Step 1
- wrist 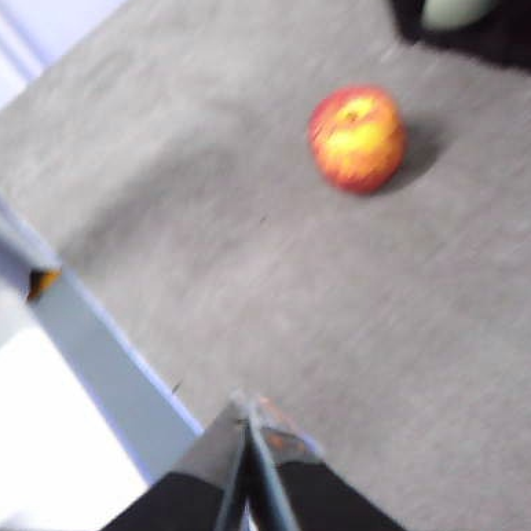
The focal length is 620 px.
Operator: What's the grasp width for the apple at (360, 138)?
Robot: 2.6in
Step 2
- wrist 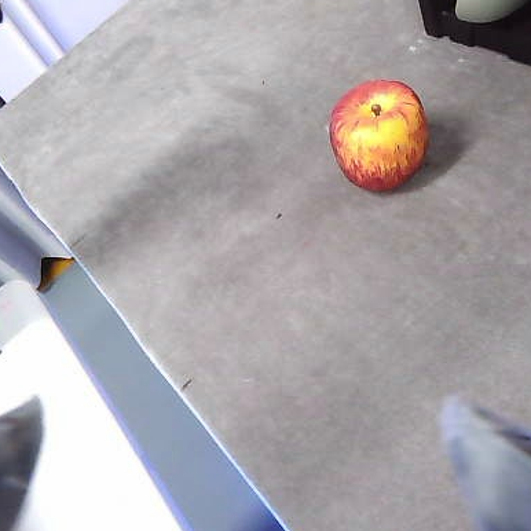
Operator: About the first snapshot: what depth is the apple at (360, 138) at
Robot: 17.2in
